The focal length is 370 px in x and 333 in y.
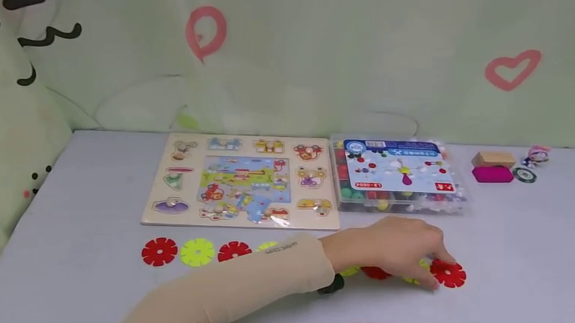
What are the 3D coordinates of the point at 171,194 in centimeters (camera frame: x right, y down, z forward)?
(-18.5, 5.8, 57.9)

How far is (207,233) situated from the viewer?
1.753ft

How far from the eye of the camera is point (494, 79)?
62.8cm

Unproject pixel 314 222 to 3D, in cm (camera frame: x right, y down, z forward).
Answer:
(4.1, 10.4, 56.3)

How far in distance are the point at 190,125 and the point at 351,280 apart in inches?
16.34

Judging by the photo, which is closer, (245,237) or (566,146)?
(245,237)

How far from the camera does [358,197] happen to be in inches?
22.66

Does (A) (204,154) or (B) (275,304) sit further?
(A) (204,154)

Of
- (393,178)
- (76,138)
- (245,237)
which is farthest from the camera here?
(76,138)

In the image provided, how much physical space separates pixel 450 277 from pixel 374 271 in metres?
0.107

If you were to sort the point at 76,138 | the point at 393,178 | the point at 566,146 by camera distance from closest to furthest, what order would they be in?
1. the point at 393,178
2. the point at 76,138
3. the point at 566,146

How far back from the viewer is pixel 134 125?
680 millimetres

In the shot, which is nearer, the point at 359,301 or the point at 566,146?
the point at 359,301

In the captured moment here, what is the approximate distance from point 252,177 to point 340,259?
262 millimetres

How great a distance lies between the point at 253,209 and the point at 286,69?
0.263 m

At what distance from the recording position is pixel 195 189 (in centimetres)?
59.0

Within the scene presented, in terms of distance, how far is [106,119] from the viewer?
0.672 metres

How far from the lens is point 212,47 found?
23.15 inches

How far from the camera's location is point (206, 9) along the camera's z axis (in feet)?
1.785

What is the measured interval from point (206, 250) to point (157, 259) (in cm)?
6.9

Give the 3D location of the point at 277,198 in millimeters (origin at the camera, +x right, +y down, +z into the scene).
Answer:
(-17, 67, 591)

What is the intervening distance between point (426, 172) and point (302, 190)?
20.5cm

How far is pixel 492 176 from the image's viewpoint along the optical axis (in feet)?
2.175
